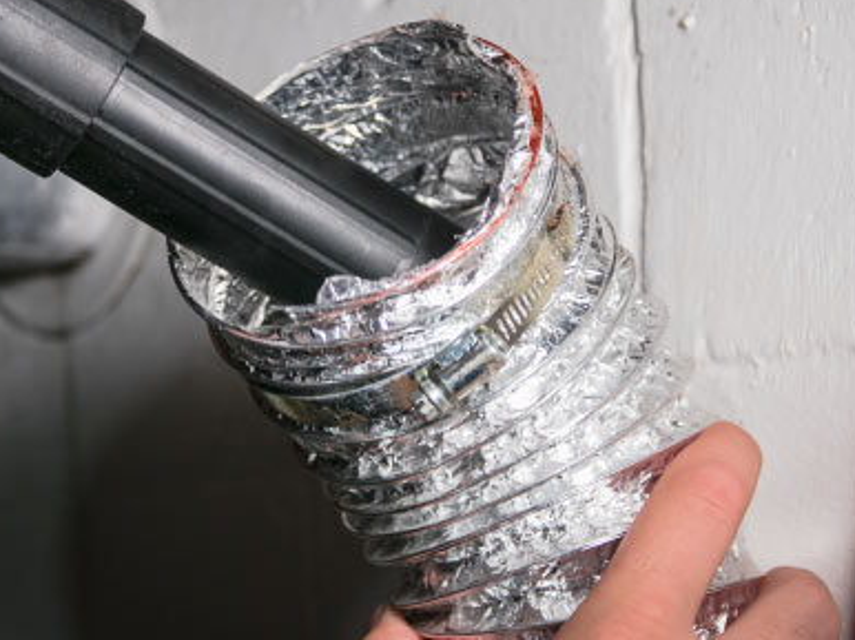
Q: Is the distance from the camera to the ribbed hose section at 470,351 greater than the distance to pixel 610,67?
[1] No [2] Yes
A: 1
Q: What's the as-the-crow-flies distance from the black plastic nozzle at 87,94 to the ribbed hose section at 470,351?
[1] 6cm [2] 4cm [3] 2cm [4] 12cm
A: 4
Q: Along the viewing direction, how far away is the black plastic nozzle?
[1] 42cm [2] 26cm
A: 1
Q: Give the depth of pixel 444,468 relative to the camera.
[1] 191cm [2] 93cm [3] 45cm [4] 22cm
A: 3
Q: How far are pixel 122,173 and pixel 444,468 from each other?
[1] 11cm [2] 24cm
A: 1
